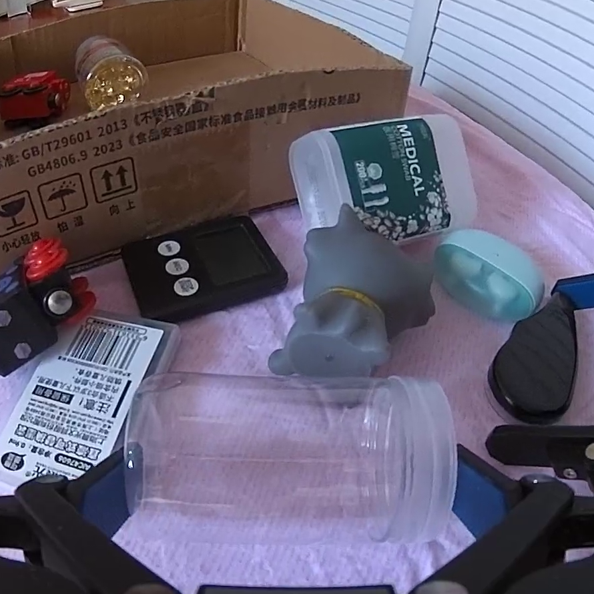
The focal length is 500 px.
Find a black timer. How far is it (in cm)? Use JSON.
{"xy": [205, 268], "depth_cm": 22.7}
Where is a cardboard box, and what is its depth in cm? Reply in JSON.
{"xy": [168, 151], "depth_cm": 21.0}
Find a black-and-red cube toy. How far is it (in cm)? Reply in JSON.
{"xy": [28, 308], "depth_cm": 17.0}
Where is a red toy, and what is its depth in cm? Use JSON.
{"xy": [31, 95], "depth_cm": 28.4}
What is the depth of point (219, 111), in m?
0.21
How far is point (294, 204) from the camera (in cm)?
27.6
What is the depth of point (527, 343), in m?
0.21
